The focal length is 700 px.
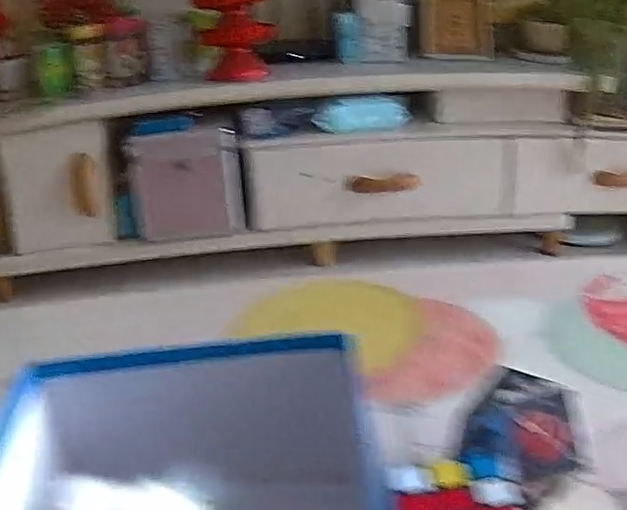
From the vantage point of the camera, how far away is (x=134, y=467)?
347mm

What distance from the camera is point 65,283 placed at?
1.546 meters

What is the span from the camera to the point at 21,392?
0.995ft

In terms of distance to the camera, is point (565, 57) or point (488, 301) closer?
point (488, 301)

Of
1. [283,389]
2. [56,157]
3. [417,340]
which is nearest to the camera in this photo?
[283,389]

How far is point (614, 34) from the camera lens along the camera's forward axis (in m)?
1.434

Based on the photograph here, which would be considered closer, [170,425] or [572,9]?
[170,425]

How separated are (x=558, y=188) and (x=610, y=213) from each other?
6.46 inches

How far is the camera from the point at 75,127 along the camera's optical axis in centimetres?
138.2

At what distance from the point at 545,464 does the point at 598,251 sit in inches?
52.76

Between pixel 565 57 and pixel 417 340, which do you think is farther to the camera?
pixel 565 57

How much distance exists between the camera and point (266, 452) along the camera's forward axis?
33.6cm

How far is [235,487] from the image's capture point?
34.3 centimetres

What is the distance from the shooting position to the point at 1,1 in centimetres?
150.1

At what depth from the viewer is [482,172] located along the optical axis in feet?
4.744

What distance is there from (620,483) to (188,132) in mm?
1179

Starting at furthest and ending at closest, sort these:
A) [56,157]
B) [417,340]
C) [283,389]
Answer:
1. [56,157]
2. [417,340]
3. [283,389]

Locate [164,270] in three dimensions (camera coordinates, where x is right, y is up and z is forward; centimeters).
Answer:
(-33.5, -2.9, 155.4)

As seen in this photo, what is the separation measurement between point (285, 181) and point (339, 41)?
333 millimetres

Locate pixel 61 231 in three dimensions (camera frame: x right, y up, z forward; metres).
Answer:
(-0.551, 0.067, 1.471)

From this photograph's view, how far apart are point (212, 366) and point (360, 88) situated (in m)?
1.141

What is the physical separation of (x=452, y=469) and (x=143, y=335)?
292 millimetres

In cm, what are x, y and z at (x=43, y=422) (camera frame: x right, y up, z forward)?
(-13.4, -7.7, 31.7)
